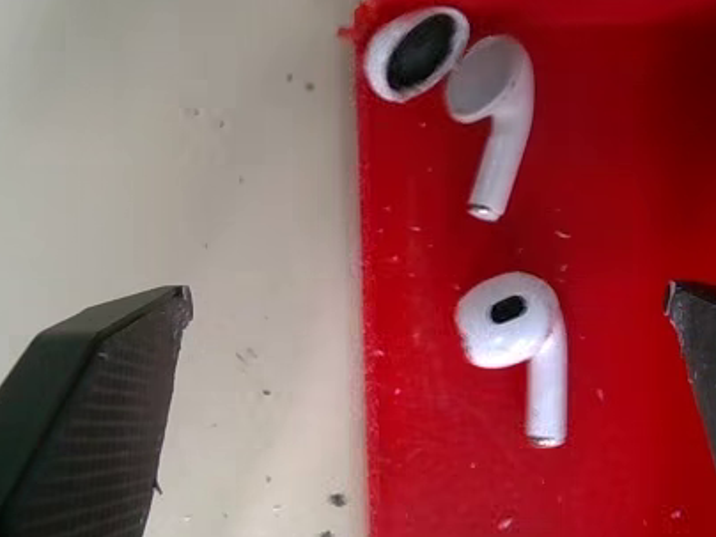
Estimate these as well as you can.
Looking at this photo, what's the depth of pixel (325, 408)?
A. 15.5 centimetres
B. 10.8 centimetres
A

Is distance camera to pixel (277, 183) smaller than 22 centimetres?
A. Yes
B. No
A

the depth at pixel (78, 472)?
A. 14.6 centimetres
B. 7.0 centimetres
B

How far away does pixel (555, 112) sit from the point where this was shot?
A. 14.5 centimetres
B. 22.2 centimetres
A

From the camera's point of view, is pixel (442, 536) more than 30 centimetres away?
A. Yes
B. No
B

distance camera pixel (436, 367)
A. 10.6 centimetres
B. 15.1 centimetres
B

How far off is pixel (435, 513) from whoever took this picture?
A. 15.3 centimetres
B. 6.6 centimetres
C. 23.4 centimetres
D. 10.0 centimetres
A

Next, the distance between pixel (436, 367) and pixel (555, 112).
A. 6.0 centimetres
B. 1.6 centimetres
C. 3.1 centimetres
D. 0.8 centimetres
A

